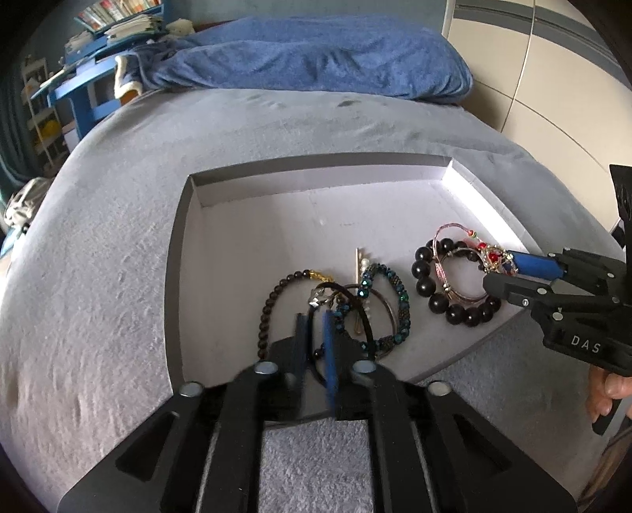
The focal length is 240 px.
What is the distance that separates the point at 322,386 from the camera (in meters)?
0.118

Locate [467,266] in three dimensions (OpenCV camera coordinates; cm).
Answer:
(13.0, 0.5, 18.0)

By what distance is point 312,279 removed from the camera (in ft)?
0.532

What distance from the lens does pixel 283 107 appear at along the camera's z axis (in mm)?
429

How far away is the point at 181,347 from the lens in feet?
0.329

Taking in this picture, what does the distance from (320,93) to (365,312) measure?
0.682 meters

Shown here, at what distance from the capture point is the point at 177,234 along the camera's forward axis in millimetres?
139

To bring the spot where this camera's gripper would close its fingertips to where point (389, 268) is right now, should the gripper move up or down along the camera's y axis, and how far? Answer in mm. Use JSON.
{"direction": "up", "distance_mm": 29}

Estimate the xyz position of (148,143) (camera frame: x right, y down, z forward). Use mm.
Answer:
(-291, -204, 313)

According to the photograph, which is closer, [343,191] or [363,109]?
[343,191]

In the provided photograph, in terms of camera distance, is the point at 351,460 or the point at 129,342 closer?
the point at 351,460

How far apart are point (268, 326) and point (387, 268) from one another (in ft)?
0.296

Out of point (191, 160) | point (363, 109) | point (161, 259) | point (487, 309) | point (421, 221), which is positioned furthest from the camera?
point (363, 109)

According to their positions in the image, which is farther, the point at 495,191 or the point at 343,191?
the point at 495,191

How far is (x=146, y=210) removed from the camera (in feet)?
0.657

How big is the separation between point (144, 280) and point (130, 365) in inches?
2.64

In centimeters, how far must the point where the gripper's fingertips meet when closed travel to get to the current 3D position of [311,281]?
3.8

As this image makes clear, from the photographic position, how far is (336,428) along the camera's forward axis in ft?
0.340

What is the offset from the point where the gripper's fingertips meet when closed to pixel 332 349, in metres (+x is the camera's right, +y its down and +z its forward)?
(0.007, -0.002, -0.044)

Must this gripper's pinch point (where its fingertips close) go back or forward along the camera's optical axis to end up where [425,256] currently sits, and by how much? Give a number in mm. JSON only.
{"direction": "forward", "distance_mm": 38}

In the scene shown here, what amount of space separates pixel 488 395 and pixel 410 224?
0.158 m

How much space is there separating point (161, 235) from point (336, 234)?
151mm

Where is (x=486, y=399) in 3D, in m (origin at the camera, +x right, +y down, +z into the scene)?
(0.111, 0.090, 0.110)

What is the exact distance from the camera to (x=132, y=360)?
112 mm

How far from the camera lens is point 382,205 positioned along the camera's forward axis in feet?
0.729

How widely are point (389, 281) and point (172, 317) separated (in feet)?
0.452

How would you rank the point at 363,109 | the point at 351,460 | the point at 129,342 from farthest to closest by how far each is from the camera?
the point at 363,109 → the point at 129,342 → the point at 351,460
